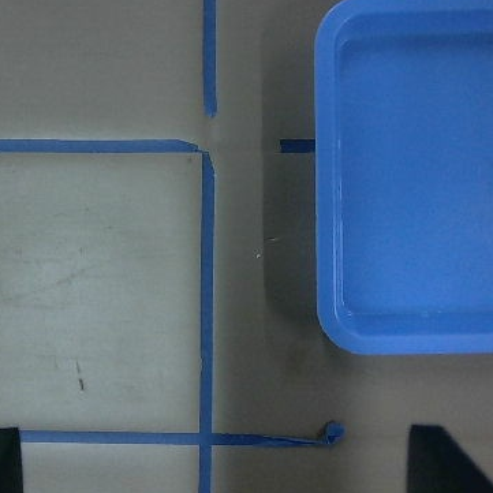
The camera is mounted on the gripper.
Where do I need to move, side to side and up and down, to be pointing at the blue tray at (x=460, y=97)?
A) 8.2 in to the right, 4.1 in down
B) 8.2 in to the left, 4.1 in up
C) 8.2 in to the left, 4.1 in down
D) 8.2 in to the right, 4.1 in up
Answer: D
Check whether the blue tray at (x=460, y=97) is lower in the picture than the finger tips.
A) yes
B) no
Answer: B
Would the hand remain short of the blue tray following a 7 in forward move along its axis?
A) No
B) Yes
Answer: B
